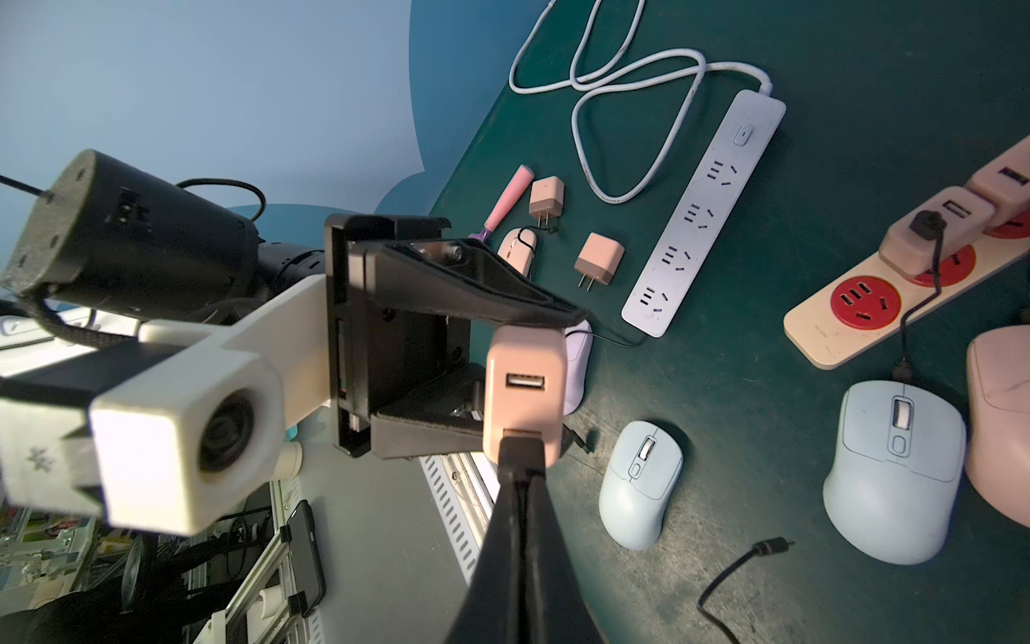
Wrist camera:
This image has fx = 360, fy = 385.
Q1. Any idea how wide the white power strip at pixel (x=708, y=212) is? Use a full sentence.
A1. The breadth of the white power strip at pixel (x=708, y=212) is about 45 mm.

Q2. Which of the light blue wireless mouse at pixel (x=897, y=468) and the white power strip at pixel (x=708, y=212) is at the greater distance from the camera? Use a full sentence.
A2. Seen from the camera, of the light blue wireless mouse at pixel (x=897, y=468) and the white power strip at pixel (x=708, y=212) the further one is the white power strip.

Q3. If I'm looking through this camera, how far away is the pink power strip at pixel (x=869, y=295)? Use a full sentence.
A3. The scene depth at the pink power strip at pixel (x=869, y=295) is 263 mm.

